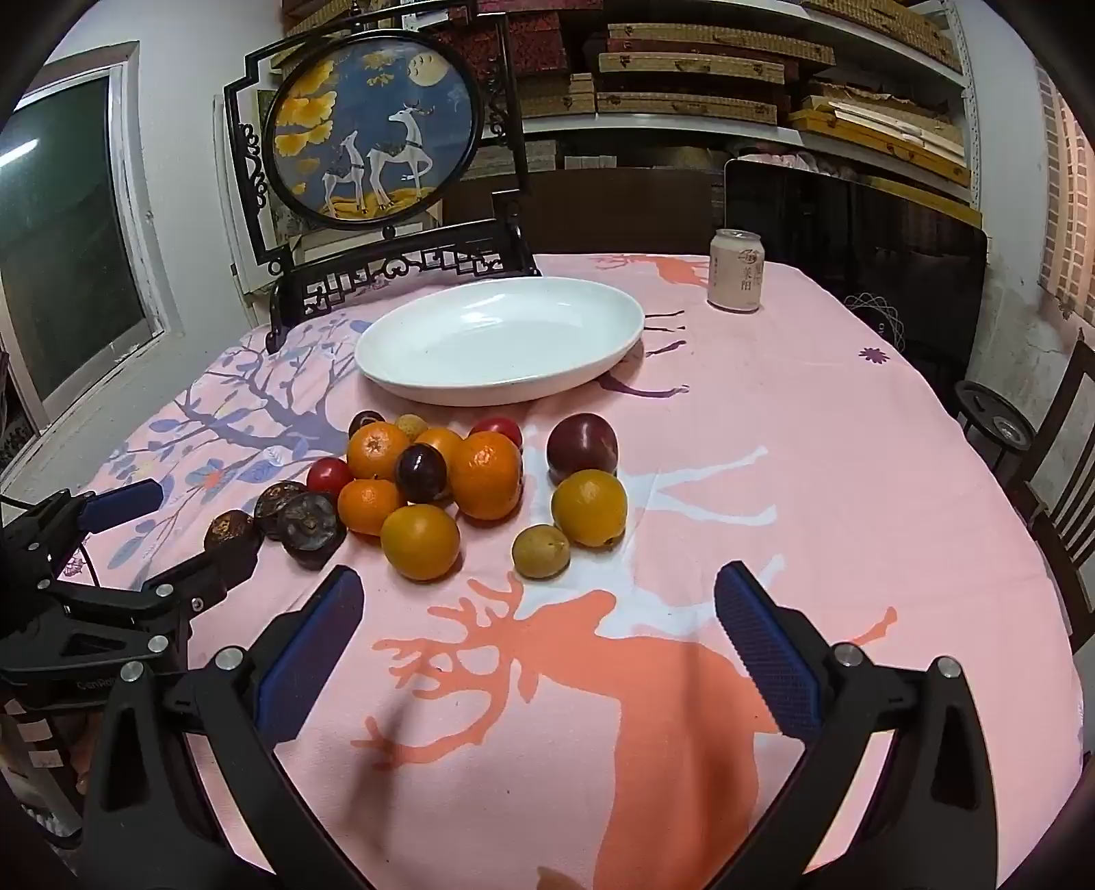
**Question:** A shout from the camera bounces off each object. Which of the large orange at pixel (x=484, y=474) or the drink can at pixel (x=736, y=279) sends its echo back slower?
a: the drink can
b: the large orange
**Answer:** a

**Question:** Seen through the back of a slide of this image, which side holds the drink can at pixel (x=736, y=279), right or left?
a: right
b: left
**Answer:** b

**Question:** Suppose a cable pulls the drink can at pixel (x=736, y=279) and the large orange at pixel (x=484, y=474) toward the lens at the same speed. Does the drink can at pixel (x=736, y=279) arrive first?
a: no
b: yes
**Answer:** a

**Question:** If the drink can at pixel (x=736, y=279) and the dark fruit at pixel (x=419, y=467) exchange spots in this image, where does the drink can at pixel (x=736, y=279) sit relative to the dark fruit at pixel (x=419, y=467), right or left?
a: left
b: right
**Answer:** a

